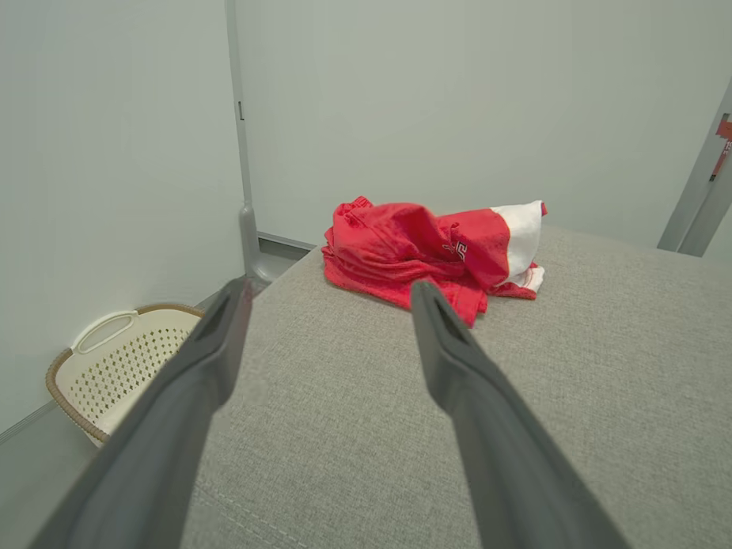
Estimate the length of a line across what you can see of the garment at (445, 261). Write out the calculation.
Actual span ≈ 19.3 cm
Edge pixels: (324, 258), (535, 264)
Apparent span = sqrt((535 - 324)^2 + (264 - 258)^2) = 211 px
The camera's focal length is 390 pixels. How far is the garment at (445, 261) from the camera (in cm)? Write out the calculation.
Distance from the camera = focal length * actual span / apparent span = 390 * 19.3 / 211 = 35.7 cm
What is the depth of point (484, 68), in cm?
71.1
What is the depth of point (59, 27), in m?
0.47
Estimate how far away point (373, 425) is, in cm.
24.9
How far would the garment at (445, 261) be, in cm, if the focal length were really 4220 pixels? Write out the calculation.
Distance from the camera = focal length * actual span / apparent span = 4220 * 19.3 / 211 = 386.0 cm
